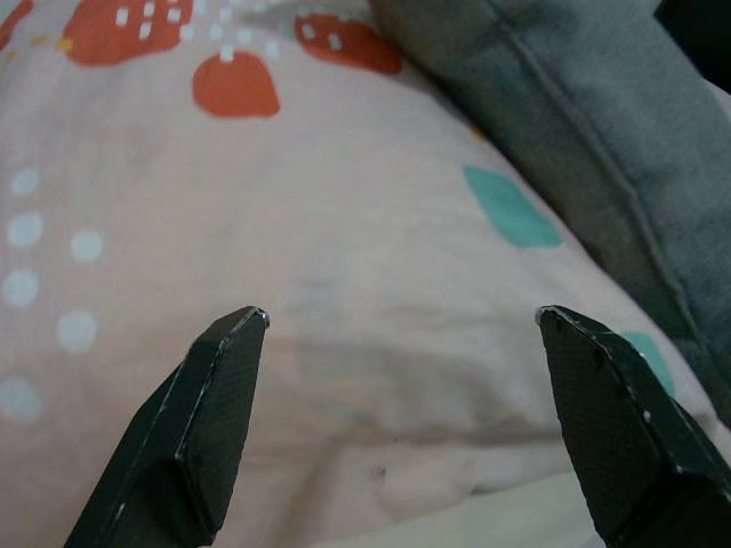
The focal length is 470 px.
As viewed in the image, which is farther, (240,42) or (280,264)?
(240,42)

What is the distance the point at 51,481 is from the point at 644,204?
0.955 ft

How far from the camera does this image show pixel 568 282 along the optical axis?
21.7cm

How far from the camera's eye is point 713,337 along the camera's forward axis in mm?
258

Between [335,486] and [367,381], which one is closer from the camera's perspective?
[367,381]

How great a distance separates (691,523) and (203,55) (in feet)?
0.834

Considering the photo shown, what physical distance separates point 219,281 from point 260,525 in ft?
0.365

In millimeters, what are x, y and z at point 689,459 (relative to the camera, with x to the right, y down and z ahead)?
(45, 26, 65)

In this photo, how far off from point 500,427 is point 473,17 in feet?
0.636

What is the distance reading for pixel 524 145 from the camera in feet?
0.846

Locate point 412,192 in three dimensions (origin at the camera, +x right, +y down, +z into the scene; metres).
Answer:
(0.019, -0.037, 0.209)

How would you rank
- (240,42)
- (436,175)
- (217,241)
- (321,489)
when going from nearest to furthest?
(217,241) < (321,489) < (436,175) < (240,42)

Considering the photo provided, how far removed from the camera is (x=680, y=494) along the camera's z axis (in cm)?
6.5

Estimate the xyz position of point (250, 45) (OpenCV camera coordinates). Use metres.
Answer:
(-0.064, -0.122, 0.246)

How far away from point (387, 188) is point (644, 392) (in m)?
0.147

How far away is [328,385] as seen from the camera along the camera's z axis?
17.1 cm

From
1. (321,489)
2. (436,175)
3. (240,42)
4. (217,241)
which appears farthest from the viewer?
(240,42)

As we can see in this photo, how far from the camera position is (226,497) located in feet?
0.270

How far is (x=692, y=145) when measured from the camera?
25.6 centimetres

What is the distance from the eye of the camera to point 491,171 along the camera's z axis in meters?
0.243

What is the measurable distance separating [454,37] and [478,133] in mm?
53

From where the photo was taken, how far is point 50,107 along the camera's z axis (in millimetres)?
200
